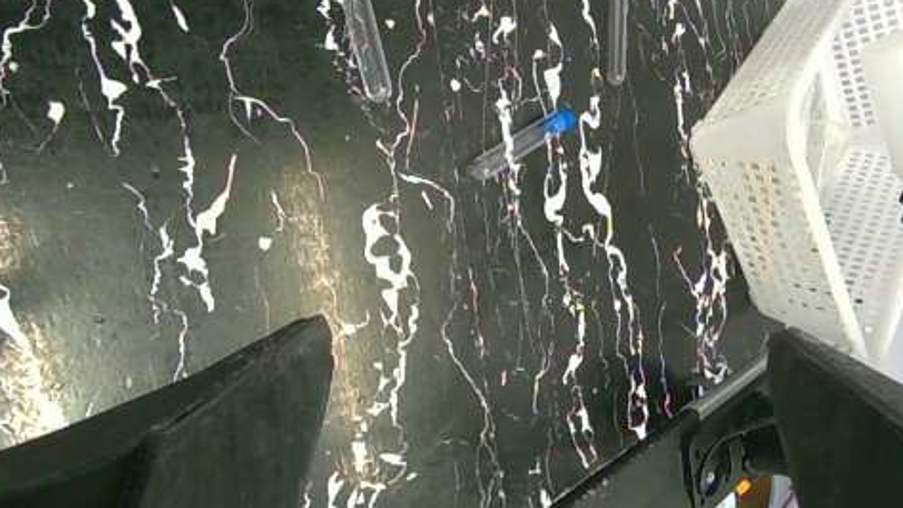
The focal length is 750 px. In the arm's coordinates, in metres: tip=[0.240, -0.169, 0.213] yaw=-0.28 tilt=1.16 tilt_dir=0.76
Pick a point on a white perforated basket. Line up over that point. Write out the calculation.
White perforated basket: at (791, 155)
Going straight down, the gripper lands at: (146, 300)
Error right in the image ≈ 0.349 m
Error up in the image ≈ 0.092 m
Image right, in the arm's axes = (cos(yaw), sin(yaw)) = (cos(-0.28), sin(-0.28)) = (0.961, -0.276)
Image up, in the arm's axes = (-sin(yaw), cos(yaw)) = (0.276, 0.961)
Move = error right × image right + error up × image up = 0.349 × (0.961, -0.276) + 0.092 × (0.276, 0.961) = (0.361, -0.008) m
Goal = tip + move = (0.240, -0.169) + (0.361, -0.008) = (0.601, -0.177) m
Length of the move = √(0.361² + (-0.008)²) = 0.361 m
Lined up before the move (within 0.02 m)? 0.361 ≥ 0.02, so no
